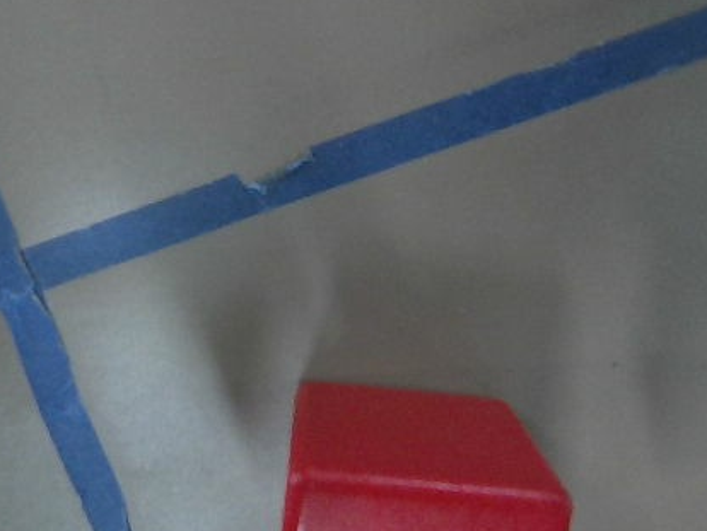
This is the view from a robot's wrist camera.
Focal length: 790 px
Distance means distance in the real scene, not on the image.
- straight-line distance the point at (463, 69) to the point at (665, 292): 6.7 cm
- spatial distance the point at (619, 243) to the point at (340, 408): 7.1 cm
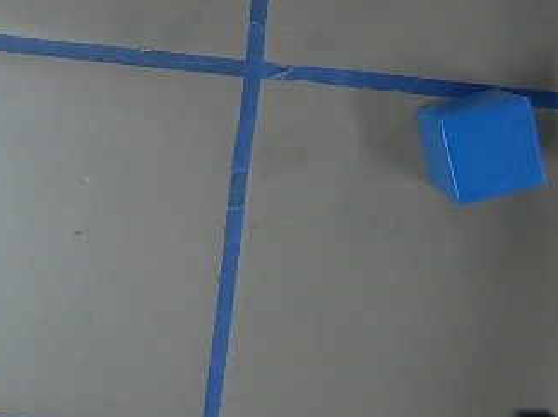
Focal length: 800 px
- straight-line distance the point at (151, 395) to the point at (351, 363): 12.5 cm
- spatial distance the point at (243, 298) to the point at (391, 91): 15.1 cm
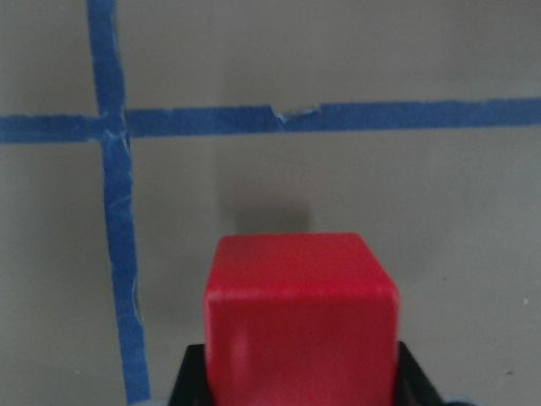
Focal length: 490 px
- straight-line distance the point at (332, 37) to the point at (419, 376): 10.6 cm
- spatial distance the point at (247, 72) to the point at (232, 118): 1.6 cm
